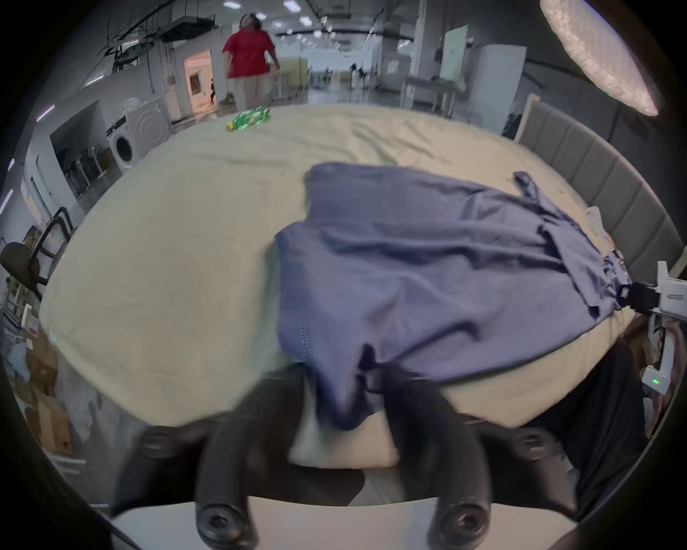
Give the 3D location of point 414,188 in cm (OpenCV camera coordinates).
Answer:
(9.8, -12.2, 25.6)

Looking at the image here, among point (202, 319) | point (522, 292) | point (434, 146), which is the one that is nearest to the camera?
point (202, 319)

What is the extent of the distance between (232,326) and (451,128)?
922 millimetres

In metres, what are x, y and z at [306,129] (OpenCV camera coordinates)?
(-0.094, -0.374, 0.429)

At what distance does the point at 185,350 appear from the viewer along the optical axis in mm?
130

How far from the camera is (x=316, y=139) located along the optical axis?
37.7 cm

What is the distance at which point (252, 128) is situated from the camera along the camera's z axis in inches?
18.81

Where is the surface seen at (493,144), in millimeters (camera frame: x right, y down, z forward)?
(622, -544, 575)

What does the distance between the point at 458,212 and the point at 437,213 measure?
0.041 meters

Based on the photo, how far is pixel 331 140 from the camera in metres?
0.372

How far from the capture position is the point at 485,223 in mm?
230

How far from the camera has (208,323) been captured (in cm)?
14.6

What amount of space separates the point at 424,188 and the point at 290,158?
0.231 metres

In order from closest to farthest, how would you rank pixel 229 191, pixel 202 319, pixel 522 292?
pixel 202 319, pixel 522 292, pixel 229 191

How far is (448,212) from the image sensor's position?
0.768 feet

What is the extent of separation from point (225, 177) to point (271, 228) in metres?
0.179

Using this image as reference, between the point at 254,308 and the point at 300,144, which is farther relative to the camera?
the point at 300,144

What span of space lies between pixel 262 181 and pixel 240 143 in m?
0.248

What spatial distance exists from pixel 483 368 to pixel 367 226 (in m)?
0.166

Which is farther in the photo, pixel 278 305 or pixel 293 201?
pixel 293 201

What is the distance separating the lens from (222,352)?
0.438ft

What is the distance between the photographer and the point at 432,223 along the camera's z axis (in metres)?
0.199

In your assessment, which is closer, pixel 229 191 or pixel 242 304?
pixel 242 304
